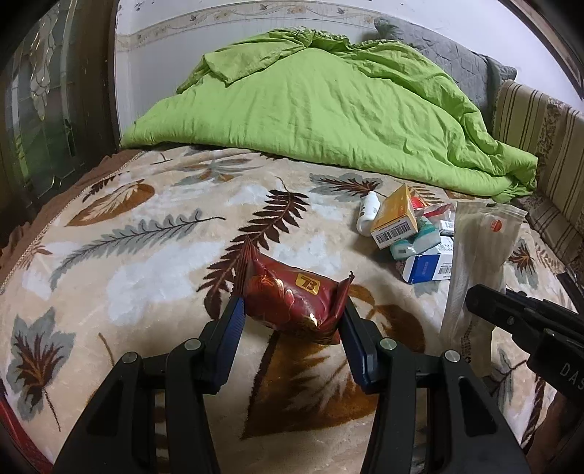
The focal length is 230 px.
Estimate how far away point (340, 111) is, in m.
0.48
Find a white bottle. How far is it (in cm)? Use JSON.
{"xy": [369, 204], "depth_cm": 28.9}
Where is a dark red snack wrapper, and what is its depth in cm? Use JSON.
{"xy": [301, 303], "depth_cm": 10.2}
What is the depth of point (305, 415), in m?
0.11
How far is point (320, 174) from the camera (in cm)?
42.3
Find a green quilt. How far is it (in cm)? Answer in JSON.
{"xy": [313, 96], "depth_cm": 46.1}
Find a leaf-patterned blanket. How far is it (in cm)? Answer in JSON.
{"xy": [132, 267], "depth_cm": 19.0}
